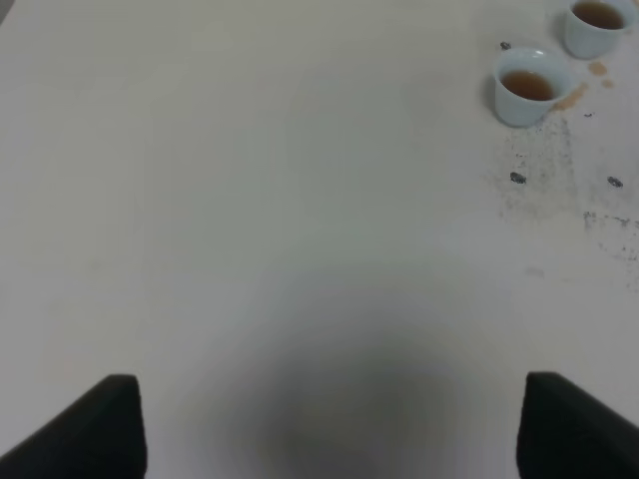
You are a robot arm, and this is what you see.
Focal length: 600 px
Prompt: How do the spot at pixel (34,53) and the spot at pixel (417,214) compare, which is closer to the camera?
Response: the spot at pixel (417,214)

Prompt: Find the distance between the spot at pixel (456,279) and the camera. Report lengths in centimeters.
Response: about 39.3 centimeters

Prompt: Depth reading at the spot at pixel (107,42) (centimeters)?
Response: about 49.4 centimeters

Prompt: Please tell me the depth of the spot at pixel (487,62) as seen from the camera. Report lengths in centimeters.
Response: about 50.9 centimeters

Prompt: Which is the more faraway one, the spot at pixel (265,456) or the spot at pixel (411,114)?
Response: the spot at pixel (411,114)

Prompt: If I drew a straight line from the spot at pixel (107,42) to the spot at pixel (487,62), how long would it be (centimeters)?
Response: about 31.2 centimeters

